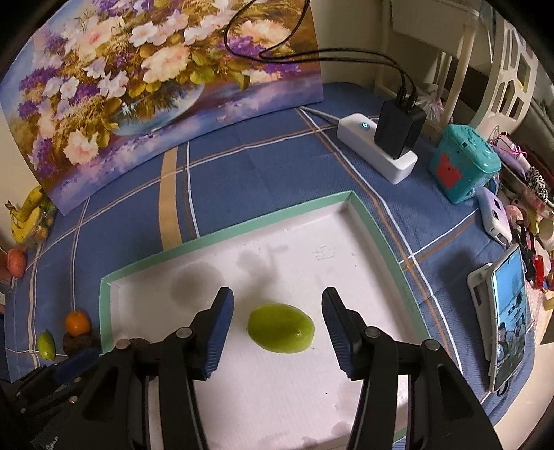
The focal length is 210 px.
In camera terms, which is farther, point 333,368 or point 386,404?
point 333,368

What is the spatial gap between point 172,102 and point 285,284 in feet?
0.979

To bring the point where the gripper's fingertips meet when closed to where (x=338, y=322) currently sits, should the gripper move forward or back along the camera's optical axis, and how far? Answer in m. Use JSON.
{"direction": "back", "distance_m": 0.048}

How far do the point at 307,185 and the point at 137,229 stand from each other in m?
0.213

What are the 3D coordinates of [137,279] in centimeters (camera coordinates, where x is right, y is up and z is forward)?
(-15.0, -4.5, 19.3)

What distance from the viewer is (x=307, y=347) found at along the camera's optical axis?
0.137 meters

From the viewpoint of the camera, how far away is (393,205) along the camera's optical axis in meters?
0.204

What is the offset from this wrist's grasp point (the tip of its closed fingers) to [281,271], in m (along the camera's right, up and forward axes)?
(0.004, 0.006, 0.060)

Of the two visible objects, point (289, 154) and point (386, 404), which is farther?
point (289, 154)

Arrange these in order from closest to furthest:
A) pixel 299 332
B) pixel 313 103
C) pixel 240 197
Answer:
pixel 299 332 < pixel 240 197 < pixel 313 103

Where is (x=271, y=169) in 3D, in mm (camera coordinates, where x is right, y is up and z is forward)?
(-5, 81, 245)

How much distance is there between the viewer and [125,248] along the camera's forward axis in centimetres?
21.5

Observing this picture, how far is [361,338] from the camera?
0.231ft

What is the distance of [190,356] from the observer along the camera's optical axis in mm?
65

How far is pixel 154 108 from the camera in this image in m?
0.238

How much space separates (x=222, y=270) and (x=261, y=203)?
0.080 metres

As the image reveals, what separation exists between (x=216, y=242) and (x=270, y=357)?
0.367 feet

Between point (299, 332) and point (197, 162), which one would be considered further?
point (197, 162)

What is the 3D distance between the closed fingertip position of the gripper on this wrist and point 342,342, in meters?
0.061

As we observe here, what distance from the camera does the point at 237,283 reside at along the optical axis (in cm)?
18.8

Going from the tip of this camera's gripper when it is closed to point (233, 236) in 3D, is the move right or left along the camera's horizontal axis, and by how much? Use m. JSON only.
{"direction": "left", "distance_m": 0.040}

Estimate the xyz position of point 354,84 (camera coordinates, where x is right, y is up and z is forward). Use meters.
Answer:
(0.175, 0.340, 0.360)

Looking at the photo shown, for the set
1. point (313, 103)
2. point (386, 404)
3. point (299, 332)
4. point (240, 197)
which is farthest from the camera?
point (313, 103)

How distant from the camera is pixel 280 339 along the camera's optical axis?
12.9 centimetres

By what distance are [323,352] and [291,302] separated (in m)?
0.052

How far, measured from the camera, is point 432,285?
16.4cm

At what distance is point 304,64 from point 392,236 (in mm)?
292
